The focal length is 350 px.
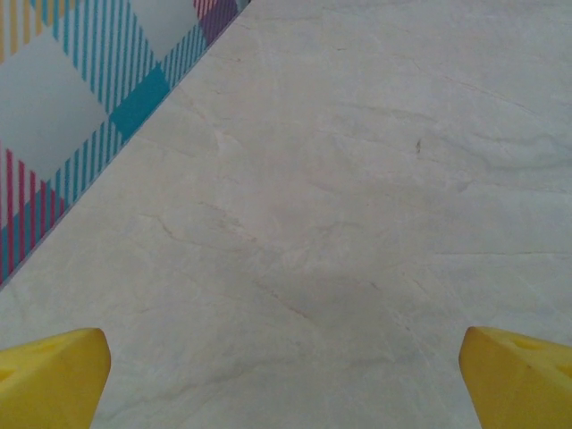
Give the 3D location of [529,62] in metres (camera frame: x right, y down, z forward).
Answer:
(0.194, -0.120, 0.272)

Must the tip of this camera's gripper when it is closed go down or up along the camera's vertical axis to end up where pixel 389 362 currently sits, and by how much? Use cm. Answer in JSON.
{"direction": "down", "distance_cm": 3.6}

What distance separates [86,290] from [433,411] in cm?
20.2

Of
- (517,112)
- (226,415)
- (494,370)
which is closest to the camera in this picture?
(494,370)

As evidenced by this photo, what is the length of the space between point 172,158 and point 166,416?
17.6cm

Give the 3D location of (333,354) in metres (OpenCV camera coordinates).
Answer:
(0.026, 0.069, 0.174)

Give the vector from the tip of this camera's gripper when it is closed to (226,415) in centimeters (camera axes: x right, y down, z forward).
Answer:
(-2.7, 6.0, 7.3)

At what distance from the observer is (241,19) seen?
1.237 ft

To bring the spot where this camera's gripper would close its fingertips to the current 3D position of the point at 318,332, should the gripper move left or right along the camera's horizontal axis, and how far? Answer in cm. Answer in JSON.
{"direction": "right", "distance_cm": 1.9}

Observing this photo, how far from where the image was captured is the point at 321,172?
9.48 inches

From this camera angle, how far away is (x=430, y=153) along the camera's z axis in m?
0.236

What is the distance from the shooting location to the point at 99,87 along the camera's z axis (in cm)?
32.0

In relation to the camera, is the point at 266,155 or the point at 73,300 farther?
the point at 266,155

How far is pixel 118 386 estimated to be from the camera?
181 millimetres

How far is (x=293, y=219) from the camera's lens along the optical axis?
22.3cm

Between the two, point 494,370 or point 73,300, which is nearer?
point 494,370

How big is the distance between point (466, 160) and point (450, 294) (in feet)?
0.314

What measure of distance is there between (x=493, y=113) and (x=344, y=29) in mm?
165

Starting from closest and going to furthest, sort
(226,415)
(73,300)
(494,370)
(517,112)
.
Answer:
(494,370)
(226,415)
(73,300)
(517,112)

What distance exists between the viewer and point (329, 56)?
12.41 inches

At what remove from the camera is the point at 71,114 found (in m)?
0.303

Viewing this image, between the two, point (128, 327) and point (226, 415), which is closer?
point (226, 415)

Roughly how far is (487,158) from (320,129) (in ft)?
0.377

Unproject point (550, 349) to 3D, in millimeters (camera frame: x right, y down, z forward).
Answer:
(59, 29, 76)

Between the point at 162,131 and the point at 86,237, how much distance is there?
10.5 centimetres

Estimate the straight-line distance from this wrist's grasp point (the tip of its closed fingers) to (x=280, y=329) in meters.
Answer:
0.096

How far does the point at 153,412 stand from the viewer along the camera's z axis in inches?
6.74
